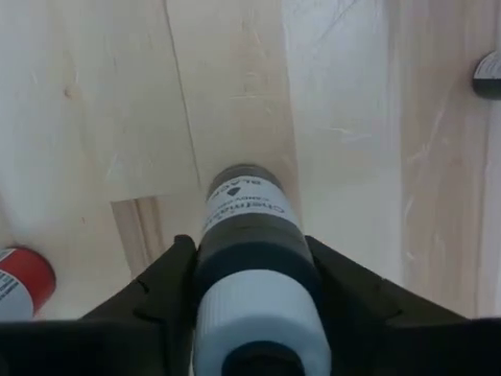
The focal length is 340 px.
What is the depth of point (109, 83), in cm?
13.9
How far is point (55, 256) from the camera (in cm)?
16.5
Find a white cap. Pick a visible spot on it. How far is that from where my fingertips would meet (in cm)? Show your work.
Where the fingertips would meet: at (247, 248), depth ≈ 10.9 cm
White cap: at (258, 306), depth ≈ 6.1 cm
Ahead = object depth - fingertip depth = 6.1 - 10.9 = -4.8 cm
Right of the fingertips ≈ -0.3 cm
Down from the fingertips ≈ 0.2 cm
Straight-line distance = √(ahead² + right² + down²) = √((-4.8)² + (-0.3)² + 0.2²) = 4.8 cm
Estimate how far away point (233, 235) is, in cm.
7.9
